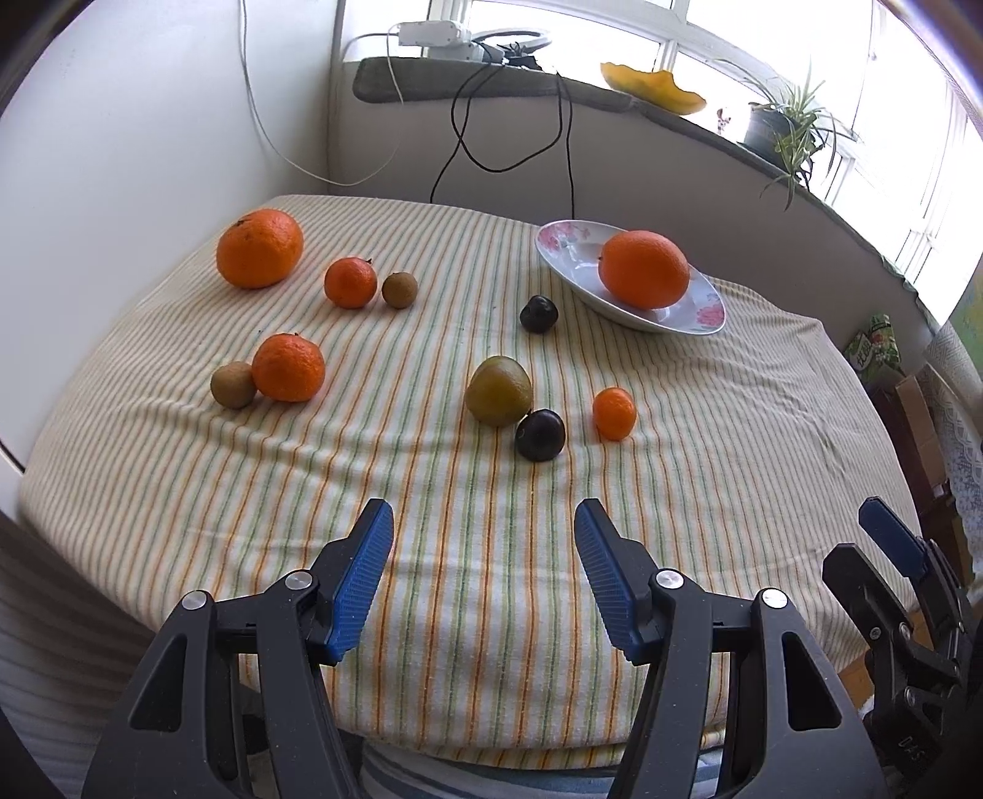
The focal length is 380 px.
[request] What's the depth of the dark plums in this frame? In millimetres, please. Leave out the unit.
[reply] 174
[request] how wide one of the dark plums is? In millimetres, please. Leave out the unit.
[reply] 25
